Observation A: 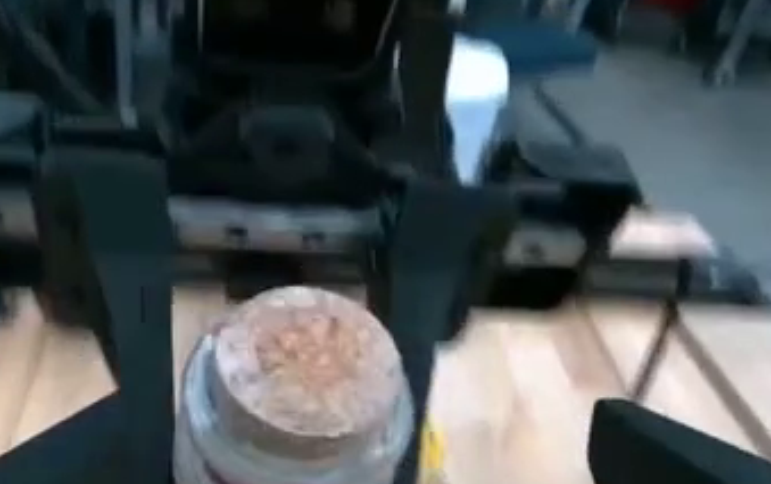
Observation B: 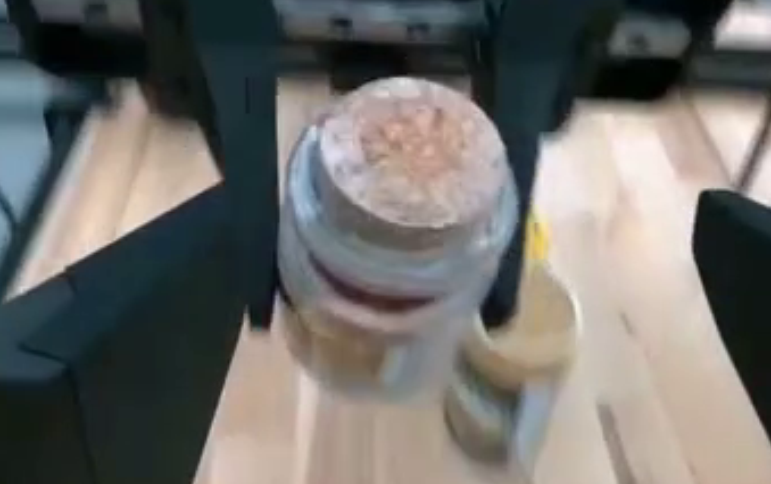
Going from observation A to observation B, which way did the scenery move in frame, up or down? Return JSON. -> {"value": "up"}
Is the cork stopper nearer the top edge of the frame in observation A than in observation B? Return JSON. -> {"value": "no"}
